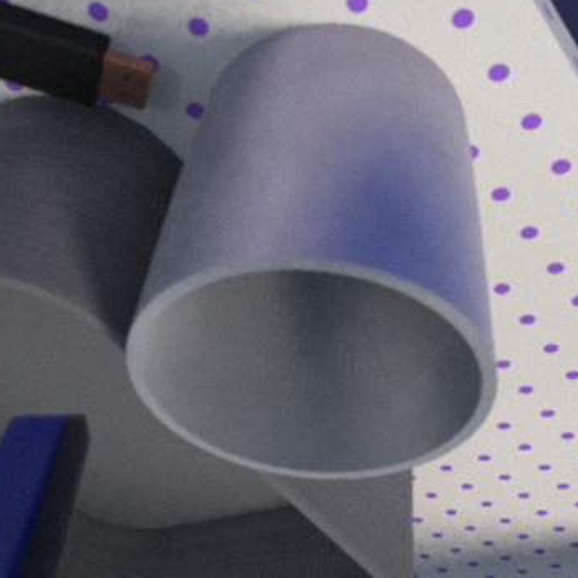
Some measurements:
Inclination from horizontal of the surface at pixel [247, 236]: 90 deg
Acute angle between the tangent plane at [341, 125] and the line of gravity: 1 deg
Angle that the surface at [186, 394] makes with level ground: 90 deg
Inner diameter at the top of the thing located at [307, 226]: 2.6 inches
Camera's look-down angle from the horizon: 42 deg
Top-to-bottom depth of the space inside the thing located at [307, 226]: 3.0 inches
